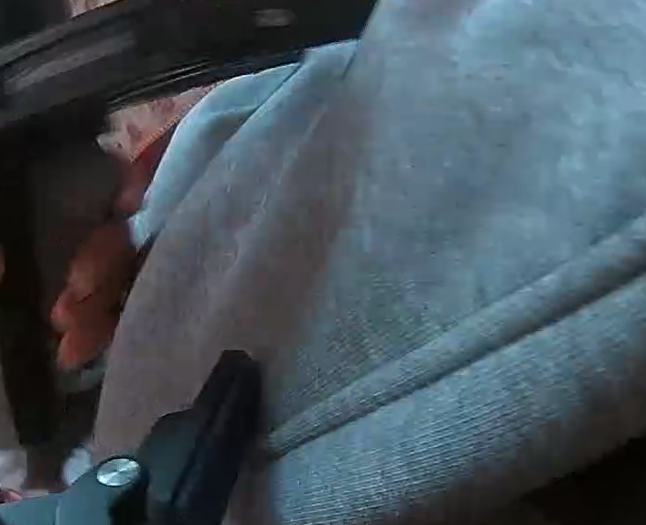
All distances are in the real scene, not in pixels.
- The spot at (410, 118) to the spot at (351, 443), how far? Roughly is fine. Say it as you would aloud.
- six centimetres
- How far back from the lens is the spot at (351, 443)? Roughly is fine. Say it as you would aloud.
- nine centimetres
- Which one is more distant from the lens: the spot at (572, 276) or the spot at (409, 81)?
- the spot at (409, 81)
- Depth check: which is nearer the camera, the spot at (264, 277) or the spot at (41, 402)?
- the spot at (264, 277)
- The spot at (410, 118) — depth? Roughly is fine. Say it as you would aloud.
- ten centimetres
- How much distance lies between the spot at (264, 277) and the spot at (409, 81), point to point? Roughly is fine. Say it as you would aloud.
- five centimetres
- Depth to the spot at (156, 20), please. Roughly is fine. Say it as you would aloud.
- twelve centimetres
